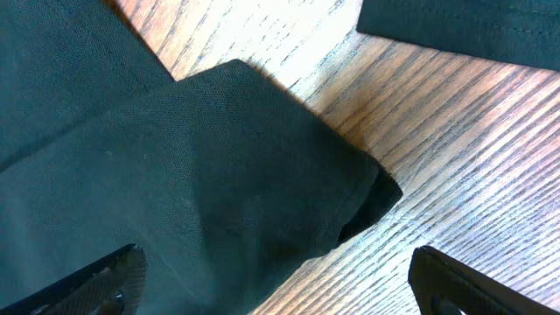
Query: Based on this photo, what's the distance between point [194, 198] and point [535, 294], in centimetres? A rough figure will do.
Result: The real-world distance between point [194, 198] and point [535, 294] is approximately 17 centimetres.
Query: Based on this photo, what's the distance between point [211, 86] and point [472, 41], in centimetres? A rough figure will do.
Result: The real-world distance between point [211, 86] and point [472, 41] is approximately 11 centimetres.
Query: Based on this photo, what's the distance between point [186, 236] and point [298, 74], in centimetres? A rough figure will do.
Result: The real-world distance between point [186, 236] and point [298, 74] is approximately 10 centimetres.
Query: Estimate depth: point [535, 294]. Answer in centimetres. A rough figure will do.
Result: Along the camera's viewing axis, point [535, 294] is 13 centimetres out.
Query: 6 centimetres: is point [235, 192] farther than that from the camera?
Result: Yes
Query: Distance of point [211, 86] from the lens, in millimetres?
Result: Looking through the camera, point [211, 86] is about 130 millimetres away.
